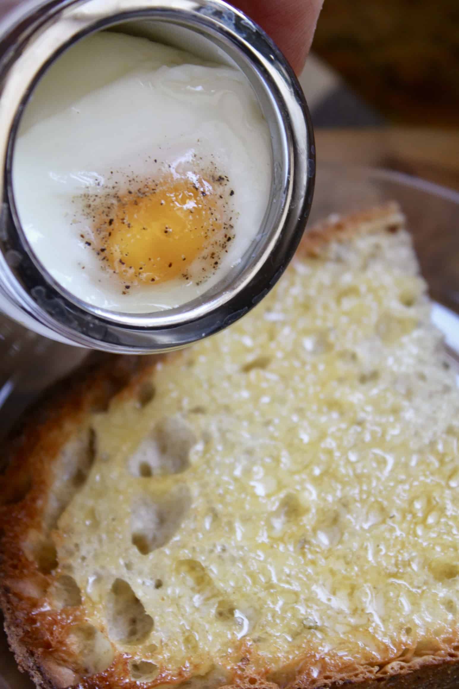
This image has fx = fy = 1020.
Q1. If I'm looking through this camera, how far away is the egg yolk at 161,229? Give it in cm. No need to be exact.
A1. Maybe 19 cm.

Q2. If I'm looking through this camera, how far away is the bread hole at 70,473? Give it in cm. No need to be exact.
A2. Maybe 22 cm.

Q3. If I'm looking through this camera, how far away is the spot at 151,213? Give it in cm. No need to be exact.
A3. Maybe 19 cm.

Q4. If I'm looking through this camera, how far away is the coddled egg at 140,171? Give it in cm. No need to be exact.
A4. Maybe 19 cm.

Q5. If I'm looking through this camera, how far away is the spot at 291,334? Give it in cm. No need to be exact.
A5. Maybe 24 cm.

